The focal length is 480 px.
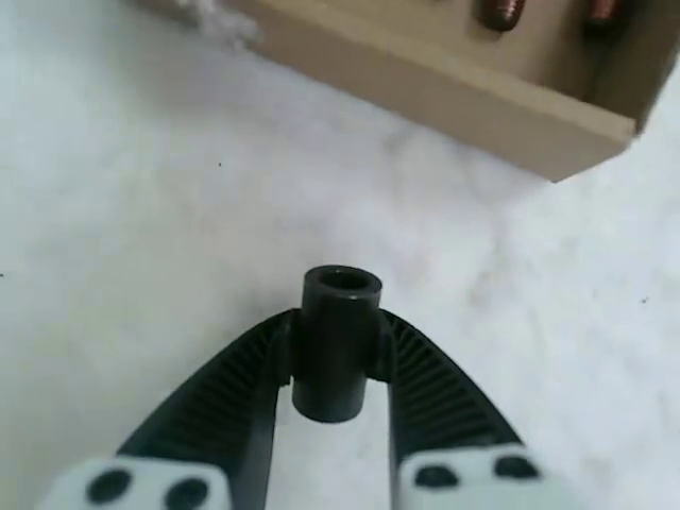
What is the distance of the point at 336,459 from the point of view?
142 mm

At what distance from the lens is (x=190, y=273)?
0.472 ft

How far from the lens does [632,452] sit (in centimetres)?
14.0

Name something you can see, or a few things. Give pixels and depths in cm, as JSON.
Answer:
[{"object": "black sleeve", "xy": [338, 320], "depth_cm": 10.9}]

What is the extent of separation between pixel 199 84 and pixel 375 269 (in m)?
0.077

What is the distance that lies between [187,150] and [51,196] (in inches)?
1.73

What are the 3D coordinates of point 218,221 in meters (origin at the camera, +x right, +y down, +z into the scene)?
(-0.040, -0.010, 0.144)

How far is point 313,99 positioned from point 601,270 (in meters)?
0.098

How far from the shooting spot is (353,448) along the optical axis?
14.3cm

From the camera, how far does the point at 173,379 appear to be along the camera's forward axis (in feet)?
0.473

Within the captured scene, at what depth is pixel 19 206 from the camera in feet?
0.480

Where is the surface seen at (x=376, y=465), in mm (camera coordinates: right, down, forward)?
(7, 63, 144)

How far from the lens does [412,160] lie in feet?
0.466

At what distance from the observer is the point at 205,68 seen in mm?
144

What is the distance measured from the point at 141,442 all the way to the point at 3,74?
13.2 centimetres
